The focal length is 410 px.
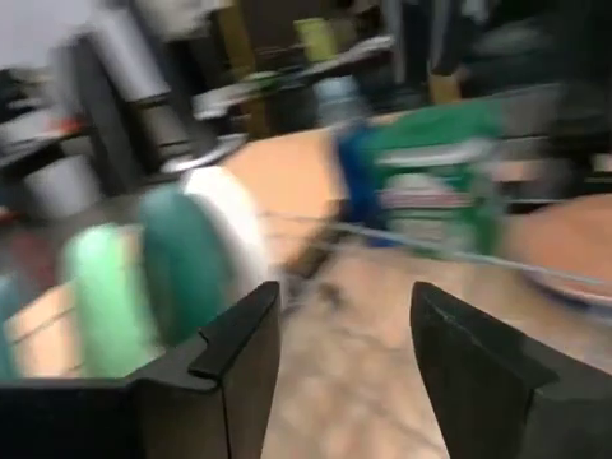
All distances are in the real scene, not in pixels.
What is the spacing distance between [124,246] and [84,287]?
0.06 meters

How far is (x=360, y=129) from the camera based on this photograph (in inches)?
24.36

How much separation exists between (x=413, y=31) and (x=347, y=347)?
0.40m

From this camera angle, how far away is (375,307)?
58.3 centimetres

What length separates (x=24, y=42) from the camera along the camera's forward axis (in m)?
4.09

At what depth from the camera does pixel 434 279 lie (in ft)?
1.92

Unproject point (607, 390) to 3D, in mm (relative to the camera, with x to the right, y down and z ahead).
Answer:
(42, 22, 56)

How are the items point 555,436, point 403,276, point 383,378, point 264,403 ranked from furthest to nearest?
point 403,276
point 383,378
point 264,403
point 555,436

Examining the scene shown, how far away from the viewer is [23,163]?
2982mm

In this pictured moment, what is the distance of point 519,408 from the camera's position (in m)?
0.06

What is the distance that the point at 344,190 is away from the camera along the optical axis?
670 millimetres

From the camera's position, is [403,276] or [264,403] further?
[403,276]

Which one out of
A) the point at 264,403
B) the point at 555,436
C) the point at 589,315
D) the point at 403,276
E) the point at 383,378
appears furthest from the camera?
the point at 403,276

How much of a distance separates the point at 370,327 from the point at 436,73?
377 mm

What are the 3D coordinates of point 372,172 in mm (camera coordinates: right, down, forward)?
(99, -84, 616)

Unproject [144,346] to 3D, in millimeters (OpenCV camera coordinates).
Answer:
(-152, 110, 385)

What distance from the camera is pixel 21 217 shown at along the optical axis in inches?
133.14

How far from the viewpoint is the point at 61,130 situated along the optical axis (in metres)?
3.00

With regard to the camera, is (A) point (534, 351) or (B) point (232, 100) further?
(B) point (232, 100)

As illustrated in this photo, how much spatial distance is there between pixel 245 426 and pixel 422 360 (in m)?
0.05

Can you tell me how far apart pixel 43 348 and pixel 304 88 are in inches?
77.91

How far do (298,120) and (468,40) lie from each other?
8.265ft
